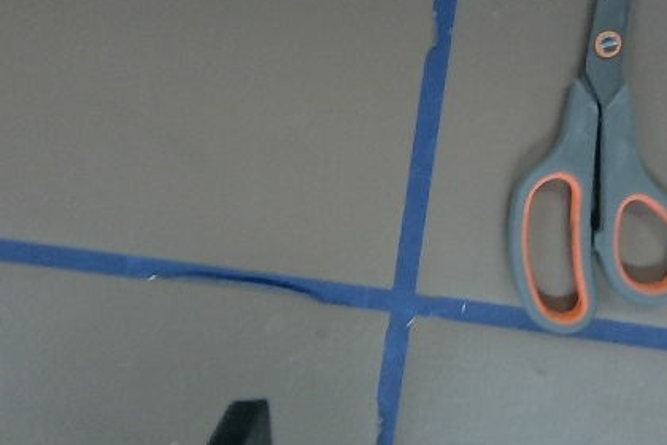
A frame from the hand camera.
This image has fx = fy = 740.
The silver blade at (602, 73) is on the left or the right of the end effector? -> right
Relative to the gripper's current aim, how far over and up or down is the handle at (567, 166), in metres? -> 0.041 meters to the right; 0.034 meters up
Distance from the jaw tips to the silver blade along the approach axis, in metres? -> 0.148 meters
